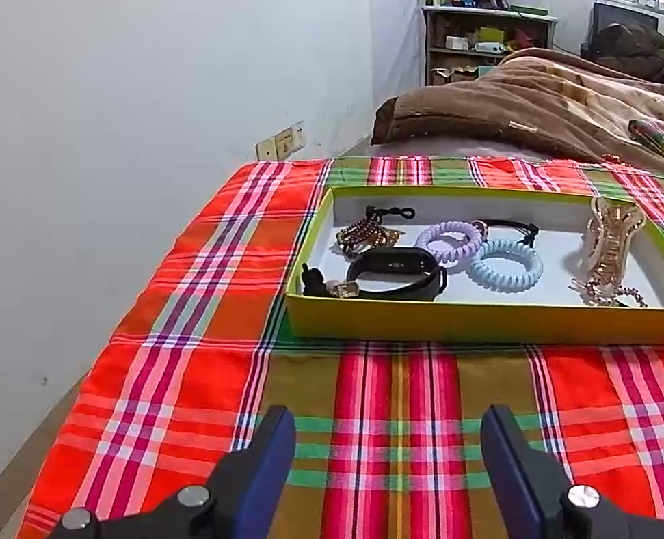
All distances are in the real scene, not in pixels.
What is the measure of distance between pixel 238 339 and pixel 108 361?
0.314ft

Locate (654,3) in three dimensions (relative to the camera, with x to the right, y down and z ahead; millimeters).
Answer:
(1859, -1713, 1601)

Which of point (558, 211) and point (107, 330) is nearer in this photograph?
point (558, 211)

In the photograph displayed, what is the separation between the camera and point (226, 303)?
0.295m

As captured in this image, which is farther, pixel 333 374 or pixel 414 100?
pixel 414 100

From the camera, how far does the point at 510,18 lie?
1926mm

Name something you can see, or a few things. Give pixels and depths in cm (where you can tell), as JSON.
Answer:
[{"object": "yellow-green tray", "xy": [495, 320], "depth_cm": 22.4}, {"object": "rhinestone clip", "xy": [608, 293], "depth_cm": 25.4}, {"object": "dark bead bracelet", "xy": [363, 236]}, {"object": "white wall", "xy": [85, 76], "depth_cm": 67.3}, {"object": "black wristband", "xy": [396, 272], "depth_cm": 29.8}, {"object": "blue coil hair tie", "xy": [507, 266]}]

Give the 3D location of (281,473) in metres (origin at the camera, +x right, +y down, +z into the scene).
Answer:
(-0.014, 0.052, 0.099)

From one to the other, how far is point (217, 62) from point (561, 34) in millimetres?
2156

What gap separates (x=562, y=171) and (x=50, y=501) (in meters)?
0.554

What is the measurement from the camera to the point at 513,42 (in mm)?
1995

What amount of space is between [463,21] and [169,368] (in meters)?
2.517

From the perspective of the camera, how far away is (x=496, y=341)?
0.232m

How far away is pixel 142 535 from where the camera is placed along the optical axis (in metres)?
0.066

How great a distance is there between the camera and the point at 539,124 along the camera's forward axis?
0.555 m

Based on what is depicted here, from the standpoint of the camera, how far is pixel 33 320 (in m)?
0.692

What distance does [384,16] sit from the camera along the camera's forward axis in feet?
5.453

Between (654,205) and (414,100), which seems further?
(414,100)
